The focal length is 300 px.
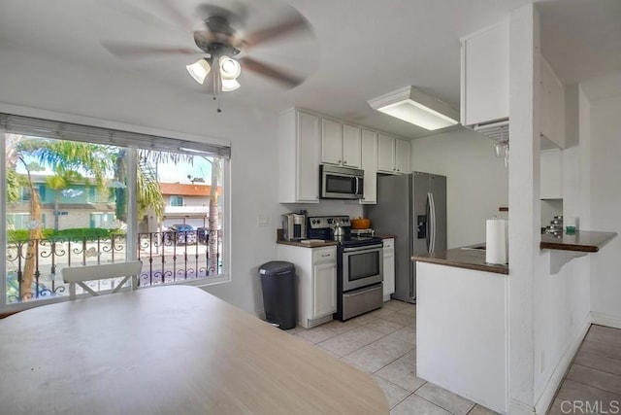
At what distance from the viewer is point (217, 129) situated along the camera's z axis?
319 centimetres

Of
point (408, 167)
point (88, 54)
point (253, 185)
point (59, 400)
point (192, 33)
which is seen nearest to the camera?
point (59, 400)

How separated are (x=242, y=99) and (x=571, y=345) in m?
3.74

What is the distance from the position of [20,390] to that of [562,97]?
4.04 m

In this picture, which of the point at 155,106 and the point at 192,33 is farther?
the point at 155,106

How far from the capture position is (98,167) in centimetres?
259

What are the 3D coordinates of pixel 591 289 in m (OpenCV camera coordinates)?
(3.03, 0.88, 3.27)

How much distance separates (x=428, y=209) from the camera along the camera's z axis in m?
4.24

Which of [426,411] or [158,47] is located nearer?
[158,47]

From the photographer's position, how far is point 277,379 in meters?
0.88

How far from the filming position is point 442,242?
14.6 ft

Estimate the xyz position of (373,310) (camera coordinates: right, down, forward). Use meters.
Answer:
(0.78, 1.29, 3.79)

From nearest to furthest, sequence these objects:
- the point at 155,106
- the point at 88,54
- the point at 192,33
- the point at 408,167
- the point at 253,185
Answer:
the point at 192,33 → the point at 88,54 → the point at 155,106 → the point at 253,185 → the point at 408,167

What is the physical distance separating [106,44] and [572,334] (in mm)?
3832

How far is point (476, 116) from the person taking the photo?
2.02 metres

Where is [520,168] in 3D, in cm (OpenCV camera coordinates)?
(122, -23, 176)

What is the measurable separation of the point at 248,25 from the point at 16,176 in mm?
2232

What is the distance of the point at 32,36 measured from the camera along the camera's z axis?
2.03 meters

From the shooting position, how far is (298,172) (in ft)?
11.4

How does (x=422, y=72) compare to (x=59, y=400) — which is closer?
(x=59, y=400)

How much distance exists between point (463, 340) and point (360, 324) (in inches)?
58.6

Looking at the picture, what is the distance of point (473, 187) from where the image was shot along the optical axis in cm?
429

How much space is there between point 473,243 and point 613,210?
1516mm
